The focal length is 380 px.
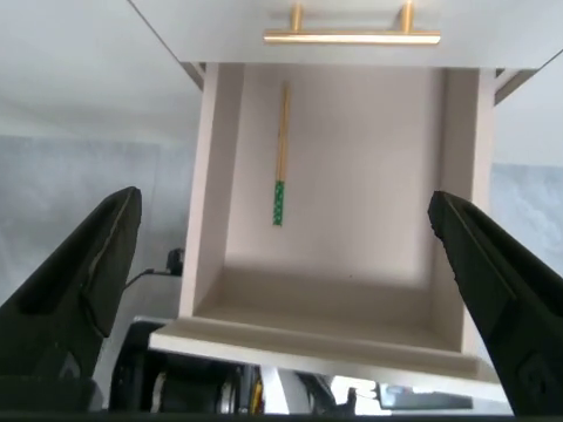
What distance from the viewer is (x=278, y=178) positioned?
0.637 meters

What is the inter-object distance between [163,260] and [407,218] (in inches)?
25.38

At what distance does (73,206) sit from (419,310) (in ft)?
3.020

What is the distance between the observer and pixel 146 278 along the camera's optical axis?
994mm

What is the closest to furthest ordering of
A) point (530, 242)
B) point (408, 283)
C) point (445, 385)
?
point (445, 385), point (408, 283), point (530, 242)

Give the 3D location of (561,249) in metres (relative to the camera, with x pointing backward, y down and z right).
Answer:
(-0.919, 0.089, 0.649)

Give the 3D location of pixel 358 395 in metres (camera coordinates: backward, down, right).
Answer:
(-0.869, 0.416, 0.172)

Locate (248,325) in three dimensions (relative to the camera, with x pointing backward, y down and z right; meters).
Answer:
(-0.480, 0.144, -0.043)

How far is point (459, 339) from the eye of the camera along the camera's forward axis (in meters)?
0.473

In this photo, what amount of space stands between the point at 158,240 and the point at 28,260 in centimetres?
40.0

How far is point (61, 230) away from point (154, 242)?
0.927ft

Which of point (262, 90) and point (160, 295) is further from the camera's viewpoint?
point (160, 295)

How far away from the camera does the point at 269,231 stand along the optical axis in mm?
635

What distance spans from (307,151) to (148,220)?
0.559 m

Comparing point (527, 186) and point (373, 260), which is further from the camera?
point (527, 186)

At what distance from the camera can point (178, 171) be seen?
100.7 centimetres

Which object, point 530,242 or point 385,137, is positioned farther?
point 530,242

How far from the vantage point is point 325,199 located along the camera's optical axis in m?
0.632

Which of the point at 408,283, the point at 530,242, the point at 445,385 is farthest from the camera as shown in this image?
the point at 530,242

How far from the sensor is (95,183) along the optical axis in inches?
40.61

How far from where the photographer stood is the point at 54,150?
41.45 inches

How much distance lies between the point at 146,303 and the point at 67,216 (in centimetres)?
33.5

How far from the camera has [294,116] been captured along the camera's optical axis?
0.641 metres
